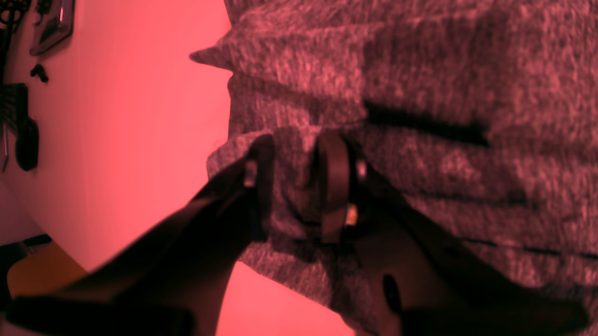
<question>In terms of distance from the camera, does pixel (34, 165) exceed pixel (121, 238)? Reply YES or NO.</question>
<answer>YES</answer>
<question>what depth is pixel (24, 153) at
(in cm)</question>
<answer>47.0</answer>
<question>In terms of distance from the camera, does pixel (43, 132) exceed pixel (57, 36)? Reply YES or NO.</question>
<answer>YES</answer>
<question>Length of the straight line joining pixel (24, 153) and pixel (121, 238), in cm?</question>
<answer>39.8</answer>
